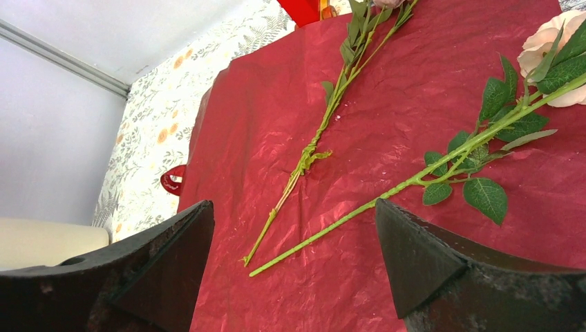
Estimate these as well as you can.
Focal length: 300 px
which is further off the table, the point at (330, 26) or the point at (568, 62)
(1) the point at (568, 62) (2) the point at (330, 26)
(1) the point at (568, 62)
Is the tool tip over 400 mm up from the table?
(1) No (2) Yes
(1) No
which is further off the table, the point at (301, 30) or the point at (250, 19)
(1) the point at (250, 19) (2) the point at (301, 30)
(2) the point at (301, 30)
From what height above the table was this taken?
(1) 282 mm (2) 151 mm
(1) 282 mm
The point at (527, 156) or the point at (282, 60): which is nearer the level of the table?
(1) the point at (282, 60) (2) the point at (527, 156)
(2) the point at (527, 156)
